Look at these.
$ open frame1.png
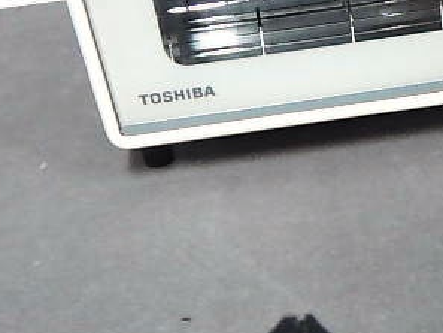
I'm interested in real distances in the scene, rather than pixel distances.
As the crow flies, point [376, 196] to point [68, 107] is 27.0 centimeters.
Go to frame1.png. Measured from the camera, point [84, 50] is 37.0 centimeters away.
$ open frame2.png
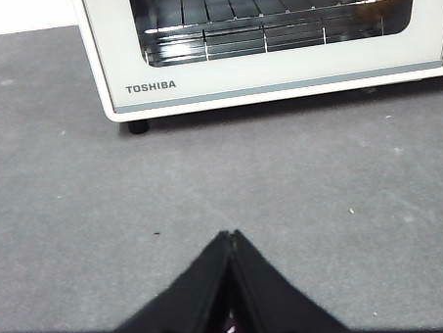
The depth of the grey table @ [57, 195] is 36.1 centimeters.
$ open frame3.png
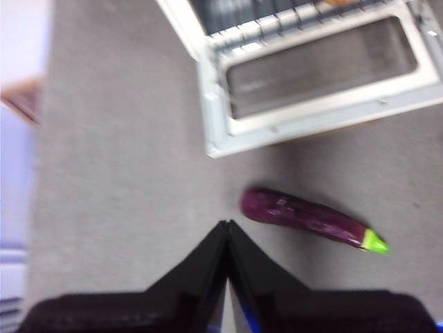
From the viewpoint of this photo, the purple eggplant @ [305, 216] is 35.2 centimeters away.
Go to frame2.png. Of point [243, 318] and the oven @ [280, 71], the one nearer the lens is point [243, 318].
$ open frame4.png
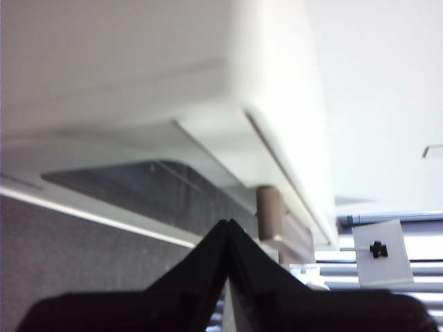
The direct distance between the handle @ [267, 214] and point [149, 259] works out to 26.7 centimeters.
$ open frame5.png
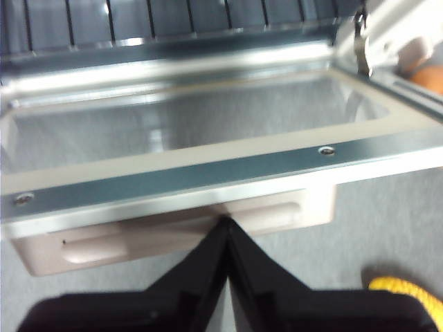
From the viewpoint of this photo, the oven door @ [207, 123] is 23.4 centimeters away.
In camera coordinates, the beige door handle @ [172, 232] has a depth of 13.7 centimeters.
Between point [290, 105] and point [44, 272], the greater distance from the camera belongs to point [290, 105].
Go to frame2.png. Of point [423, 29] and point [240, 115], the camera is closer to point [423, 29].
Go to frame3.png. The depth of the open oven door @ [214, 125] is 40.0 centimeters.
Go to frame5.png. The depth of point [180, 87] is 26.4 centimeters.
